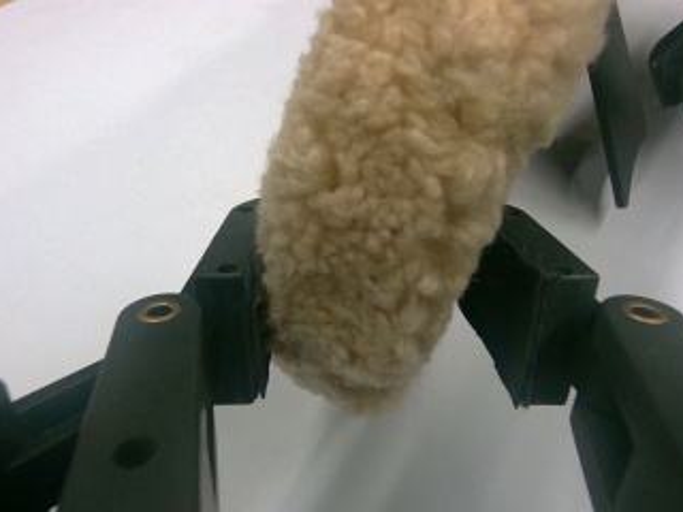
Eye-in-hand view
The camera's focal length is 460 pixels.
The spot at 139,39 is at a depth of 274 mm.
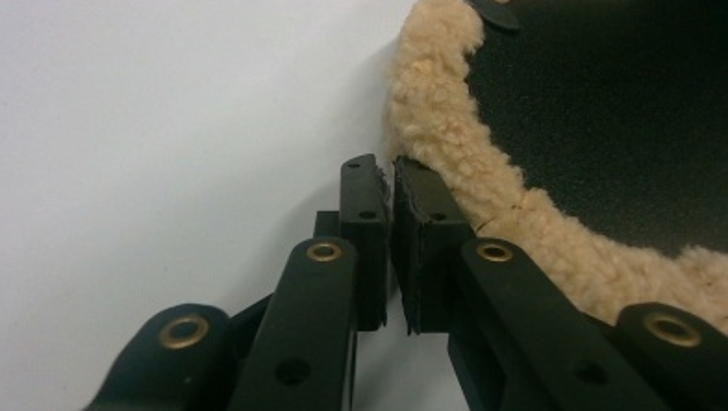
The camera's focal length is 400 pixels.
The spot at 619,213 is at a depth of 114 mm.
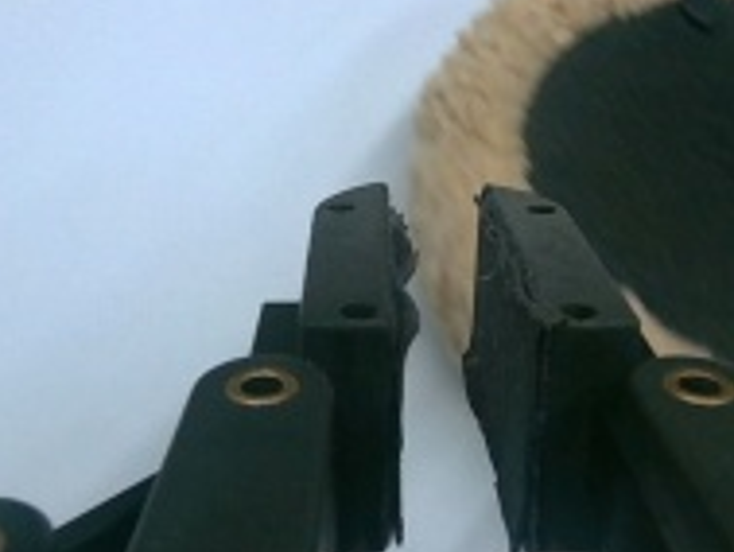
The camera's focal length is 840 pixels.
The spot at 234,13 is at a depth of 216 mm.
